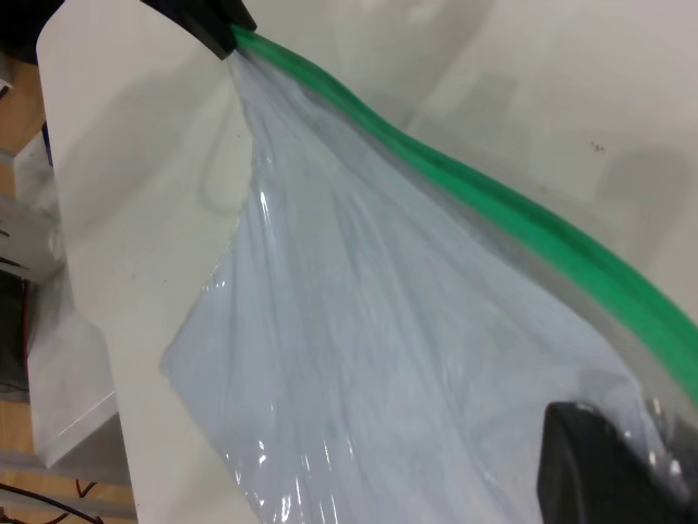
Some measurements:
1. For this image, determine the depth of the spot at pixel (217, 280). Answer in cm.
Approximately 39.3 cm.
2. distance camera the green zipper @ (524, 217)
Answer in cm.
Approximately 29.4 cm.
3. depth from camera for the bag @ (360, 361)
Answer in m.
Approximately 0.319 m.
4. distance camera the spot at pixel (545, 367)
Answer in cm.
Approximately 26.3 cm.
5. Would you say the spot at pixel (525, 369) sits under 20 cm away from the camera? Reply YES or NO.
NO.
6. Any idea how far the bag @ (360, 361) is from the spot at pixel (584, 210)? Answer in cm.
Approximately 12.2 cm.
